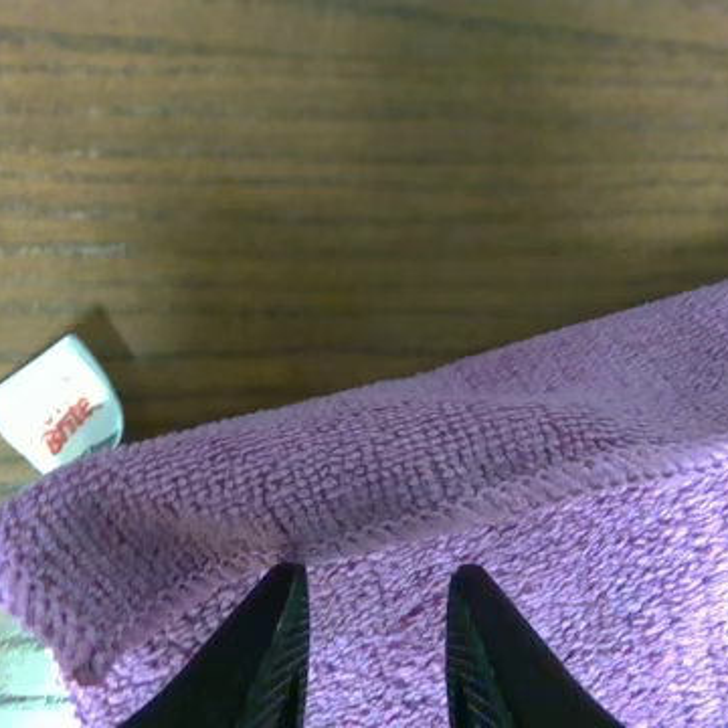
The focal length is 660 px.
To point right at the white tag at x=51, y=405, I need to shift 5.5 cm left and 1.6 cm up.
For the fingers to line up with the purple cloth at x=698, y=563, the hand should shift 6.3 cm right.
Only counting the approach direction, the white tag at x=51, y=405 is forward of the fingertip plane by 2.9 cm.
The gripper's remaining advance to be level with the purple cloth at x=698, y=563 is 2.5 cm.
